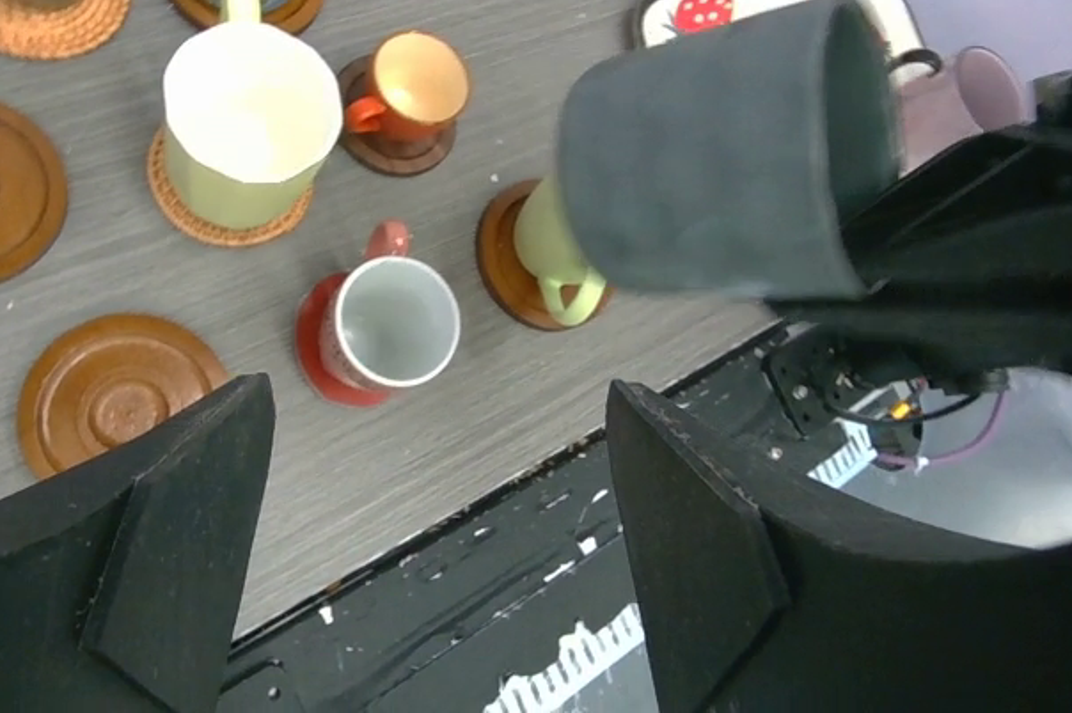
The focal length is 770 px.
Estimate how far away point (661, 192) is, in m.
0.229
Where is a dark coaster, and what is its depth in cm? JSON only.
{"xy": [396, 158], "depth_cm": 51.4}
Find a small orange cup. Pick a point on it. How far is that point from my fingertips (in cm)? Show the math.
Where the fingertips would meet: pixel (434, 383), depth ~ 14.9 cm
Small orange cup: pixel (410, 105), depth ~ 46.5 cm
Ahead = object depth - fingertip depth = 46.5 - 14.9 = 31.6 cm
Right of the fingertips ~ -2.1 cm
Down from the fingertips ~ -13.0 cm
Total distance = sqrt(ahead**2 + right**2 + down**2) = sqrt(31.6**2 + (-2.1)**2 + (-13.0)**2) = 34.2 cm
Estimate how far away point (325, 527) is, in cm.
44.9
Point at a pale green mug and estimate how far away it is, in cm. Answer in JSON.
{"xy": [552, 259], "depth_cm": 48.5}
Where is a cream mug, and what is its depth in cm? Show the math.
Position in the image: (249, 82)
Edge pixels: (171, 60), (316, 172)
Size in pixels = sqrt((316 - 171)**2 + (172 - 60)**2) = 183 px
Physical size ~ 8.4 cm
Distance = focal length * physical size / size in pixels = 770 * 8.4 / 183 = 35.3 cm
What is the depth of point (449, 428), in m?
0.493
